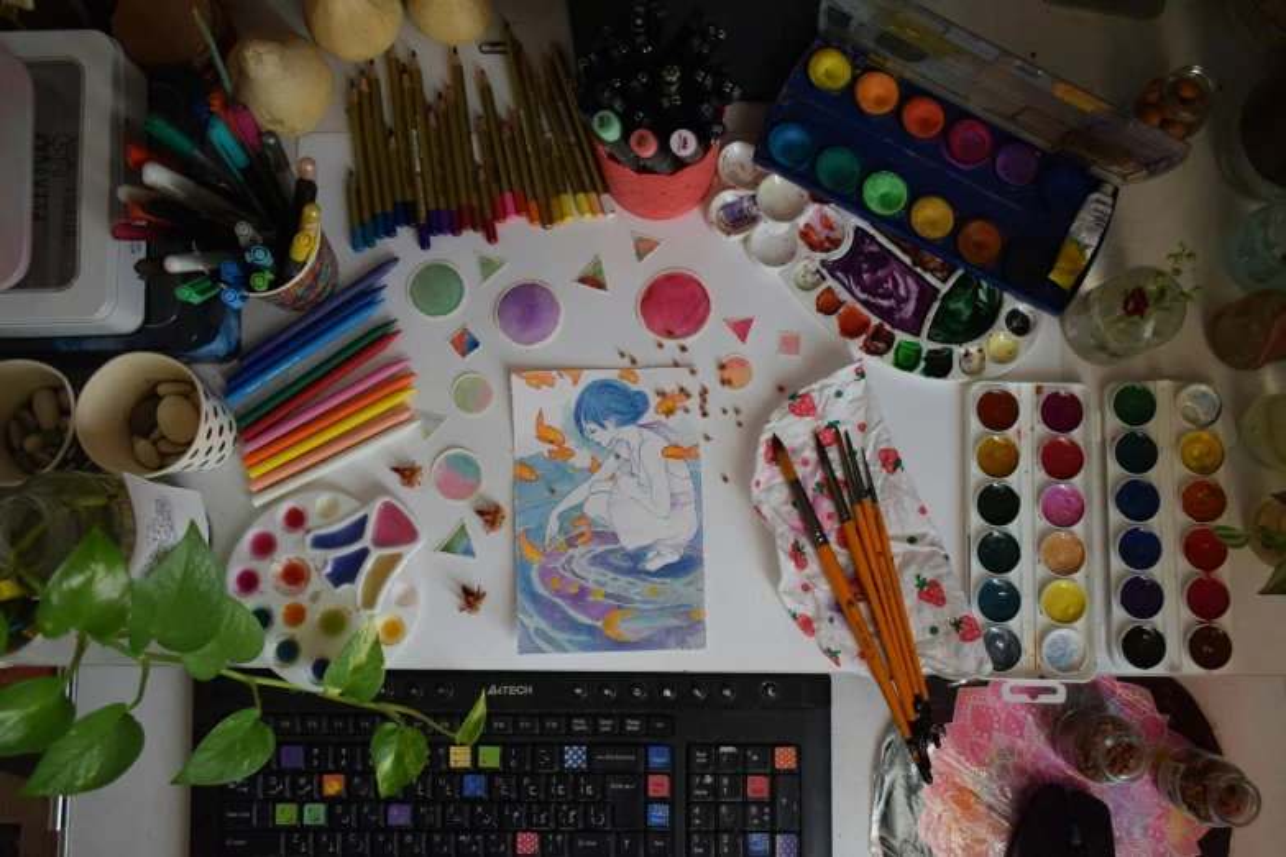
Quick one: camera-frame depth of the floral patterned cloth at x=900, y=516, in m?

Estimated at 0.901 m.

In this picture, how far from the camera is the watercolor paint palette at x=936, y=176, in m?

The depth is 0.899 m.

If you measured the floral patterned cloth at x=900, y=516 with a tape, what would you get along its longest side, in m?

I make the floral patterned cloth at x=900, y=516 about 0.221 m.

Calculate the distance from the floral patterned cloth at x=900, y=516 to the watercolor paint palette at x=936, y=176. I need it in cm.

Roughly 24.0 cm in a straight line.

